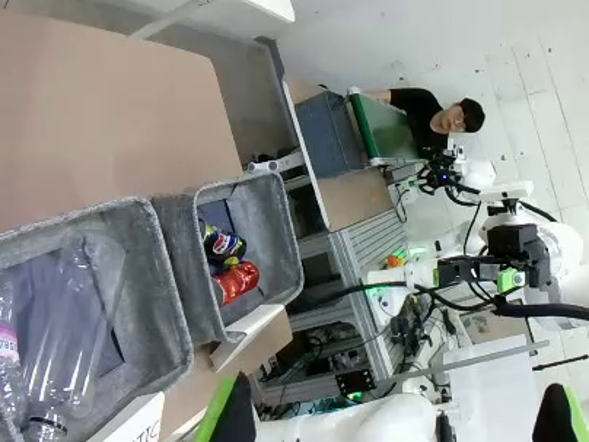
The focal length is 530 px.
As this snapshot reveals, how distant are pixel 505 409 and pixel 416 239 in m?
1.38

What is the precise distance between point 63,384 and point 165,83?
21.50 inches

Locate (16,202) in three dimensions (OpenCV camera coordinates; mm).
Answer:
(-324, -27, 559)

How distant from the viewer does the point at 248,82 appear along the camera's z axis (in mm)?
3268

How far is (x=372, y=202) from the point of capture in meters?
2.37

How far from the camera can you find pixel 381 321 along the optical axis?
6.357 ft

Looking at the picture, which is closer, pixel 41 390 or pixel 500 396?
pixel 41 390

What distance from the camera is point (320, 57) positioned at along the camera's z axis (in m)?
3.64

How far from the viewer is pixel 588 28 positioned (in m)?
2.82

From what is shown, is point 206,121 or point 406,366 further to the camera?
point 406,366

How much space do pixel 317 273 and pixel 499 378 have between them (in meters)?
0.89

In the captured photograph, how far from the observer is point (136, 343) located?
63.5 cm

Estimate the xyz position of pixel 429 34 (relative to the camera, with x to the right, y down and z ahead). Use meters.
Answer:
(0.857, -1.246, 3.270)

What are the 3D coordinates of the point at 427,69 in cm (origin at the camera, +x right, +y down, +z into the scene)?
(85.2, -100.8, 330.5)

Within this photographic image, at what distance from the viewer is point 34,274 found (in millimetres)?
550

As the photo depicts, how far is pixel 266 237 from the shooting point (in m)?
0.96

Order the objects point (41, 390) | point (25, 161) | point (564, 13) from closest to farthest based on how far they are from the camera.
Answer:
point (41, 390)
point (25, 161)
point (564, 13)

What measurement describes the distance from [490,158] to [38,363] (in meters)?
3.11

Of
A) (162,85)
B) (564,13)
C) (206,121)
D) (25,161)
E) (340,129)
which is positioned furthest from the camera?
(564,13)

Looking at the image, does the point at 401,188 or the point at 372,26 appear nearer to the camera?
the point at 401,188

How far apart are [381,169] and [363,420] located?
1940mm

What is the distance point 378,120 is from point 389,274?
636mm

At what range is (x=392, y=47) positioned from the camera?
3.39 m
